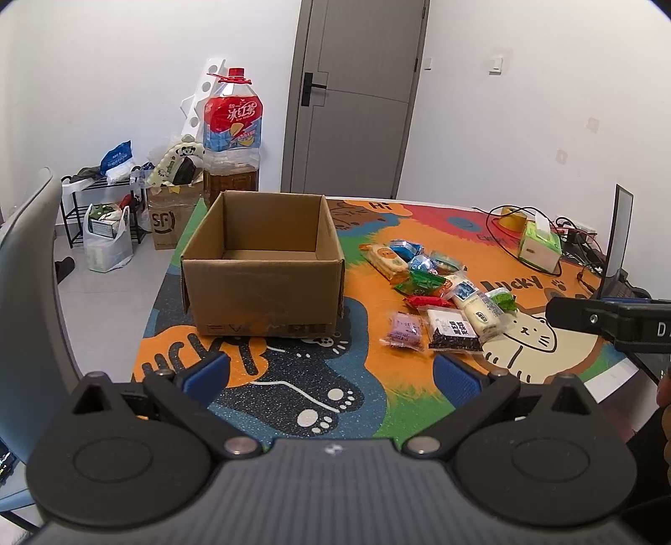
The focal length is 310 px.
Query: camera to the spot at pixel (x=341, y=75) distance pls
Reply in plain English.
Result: 1.71 meters from the camera.
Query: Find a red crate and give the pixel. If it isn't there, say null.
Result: null
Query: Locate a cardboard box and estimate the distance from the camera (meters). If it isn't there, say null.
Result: (x=262, y=268), 0.27 meters
